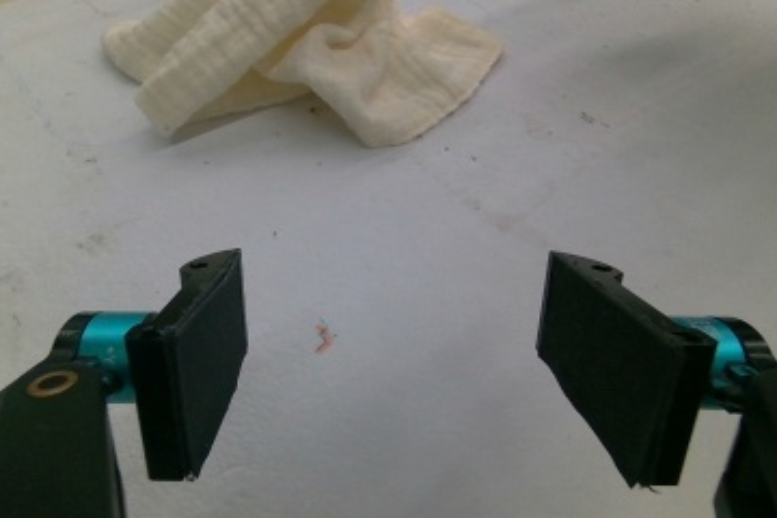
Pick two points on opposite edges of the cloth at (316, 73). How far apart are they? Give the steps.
Actual span: about 21.3 cm
Opposite edges: (128, 73), (484, 73)
Span in the image = 484 - 128 = 356 px
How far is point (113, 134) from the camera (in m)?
0.244
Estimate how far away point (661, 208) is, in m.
0.215
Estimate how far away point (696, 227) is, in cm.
20.8
